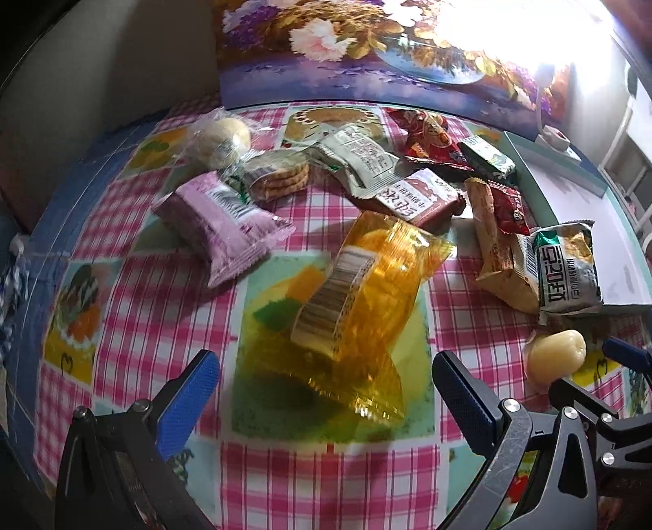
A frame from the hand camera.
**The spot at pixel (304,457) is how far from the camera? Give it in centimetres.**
Around 10.8 centimetres.

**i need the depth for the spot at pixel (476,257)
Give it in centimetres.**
I'd estimate 16.3 centimetres.

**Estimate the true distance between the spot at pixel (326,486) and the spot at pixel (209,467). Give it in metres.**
They're about 0.067 metres apart.

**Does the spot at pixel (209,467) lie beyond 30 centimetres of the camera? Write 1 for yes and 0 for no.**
0

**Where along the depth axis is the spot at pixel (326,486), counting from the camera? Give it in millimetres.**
Maybe 99 millimetres.

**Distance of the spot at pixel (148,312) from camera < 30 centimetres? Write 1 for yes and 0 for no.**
1

